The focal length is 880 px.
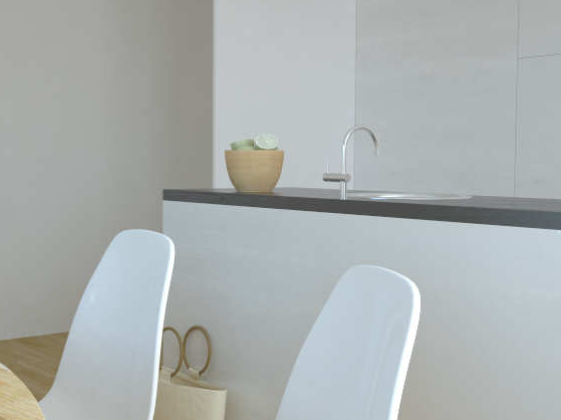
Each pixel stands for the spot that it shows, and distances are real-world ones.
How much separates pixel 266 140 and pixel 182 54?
3.03 m

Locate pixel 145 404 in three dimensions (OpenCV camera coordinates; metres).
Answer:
(-0.27, 0.39, 1.78)

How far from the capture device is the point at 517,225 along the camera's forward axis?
2.01 meters

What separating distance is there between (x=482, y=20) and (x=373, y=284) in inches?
128

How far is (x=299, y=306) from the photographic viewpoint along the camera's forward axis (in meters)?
2.63

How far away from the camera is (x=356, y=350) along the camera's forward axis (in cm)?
133

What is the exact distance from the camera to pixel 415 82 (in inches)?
183

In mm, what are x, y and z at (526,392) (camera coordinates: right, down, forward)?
(567, 421, 2009)

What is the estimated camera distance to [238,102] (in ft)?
14.7

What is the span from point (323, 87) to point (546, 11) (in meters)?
1.31

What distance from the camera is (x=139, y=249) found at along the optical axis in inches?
77.8

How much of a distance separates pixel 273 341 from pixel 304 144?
218 centimetres

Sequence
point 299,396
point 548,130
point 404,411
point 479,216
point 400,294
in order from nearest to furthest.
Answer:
point 400,294
point 299,396
point 479,216
point 404,411
point 548,130

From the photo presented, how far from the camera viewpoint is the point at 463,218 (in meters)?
2.14

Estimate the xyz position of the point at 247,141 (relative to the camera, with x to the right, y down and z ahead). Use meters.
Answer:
(-0.11, -0.24, 3.06)

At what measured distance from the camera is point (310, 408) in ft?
4.59

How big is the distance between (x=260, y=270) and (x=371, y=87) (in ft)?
7.75

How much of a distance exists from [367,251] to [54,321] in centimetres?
342

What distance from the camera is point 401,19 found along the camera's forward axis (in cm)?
470

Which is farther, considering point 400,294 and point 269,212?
point 269,212

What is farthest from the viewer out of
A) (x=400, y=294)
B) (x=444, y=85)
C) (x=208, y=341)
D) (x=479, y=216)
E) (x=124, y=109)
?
(x=124, y=109)

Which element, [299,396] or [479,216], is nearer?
[299,396]

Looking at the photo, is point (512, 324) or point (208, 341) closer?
point (512, 324)
